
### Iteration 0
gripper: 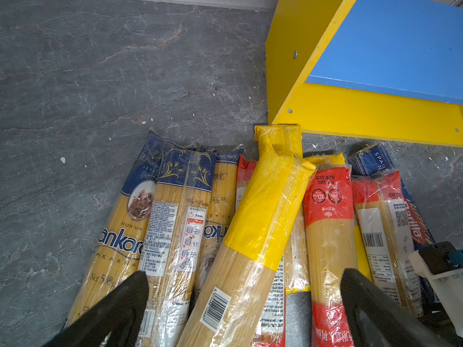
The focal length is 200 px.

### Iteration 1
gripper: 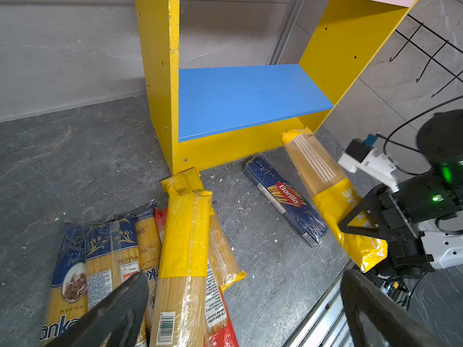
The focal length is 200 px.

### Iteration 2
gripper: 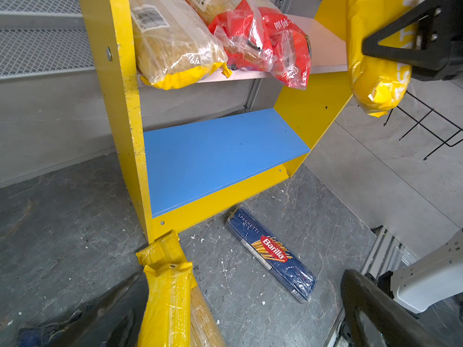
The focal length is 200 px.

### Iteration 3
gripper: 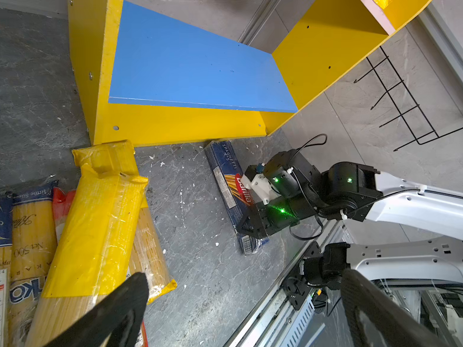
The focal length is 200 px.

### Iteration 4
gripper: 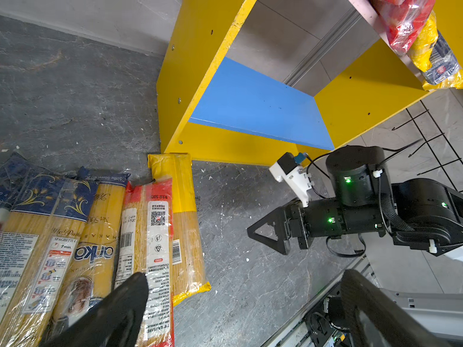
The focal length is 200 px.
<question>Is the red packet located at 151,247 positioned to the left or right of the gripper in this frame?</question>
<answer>Left.</answer>
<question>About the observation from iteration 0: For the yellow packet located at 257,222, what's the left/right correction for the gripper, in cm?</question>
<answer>Right by 1.8 centimetres.</answer>
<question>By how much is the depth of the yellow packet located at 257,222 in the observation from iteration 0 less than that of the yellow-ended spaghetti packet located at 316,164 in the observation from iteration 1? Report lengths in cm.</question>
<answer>11.7 centimetres.</answer>
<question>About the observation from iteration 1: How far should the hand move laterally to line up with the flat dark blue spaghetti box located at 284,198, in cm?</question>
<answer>Right by 10.7 centimetres.</answer>
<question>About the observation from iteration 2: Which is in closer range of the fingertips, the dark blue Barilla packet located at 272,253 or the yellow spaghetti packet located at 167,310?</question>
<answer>The yellow spaghetti packet.</answer>
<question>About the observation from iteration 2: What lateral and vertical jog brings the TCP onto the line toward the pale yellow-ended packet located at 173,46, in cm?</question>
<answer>Left by 5.5 centimetres, then up by 9.8 centimetres.</answer>
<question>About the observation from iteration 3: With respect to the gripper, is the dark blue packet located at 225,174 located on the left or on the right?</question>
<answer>Left.</answer>
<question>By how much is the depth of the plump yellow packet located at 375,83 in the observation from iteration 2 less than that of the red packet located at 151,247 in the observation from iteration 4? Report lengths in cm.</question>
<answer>9.7 centimetres.</answer>
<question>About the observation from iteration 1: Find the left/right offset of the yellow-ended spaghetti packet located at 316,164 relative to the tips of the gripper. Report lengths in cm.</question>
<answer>Right by 14.1 centimetres.</answer>
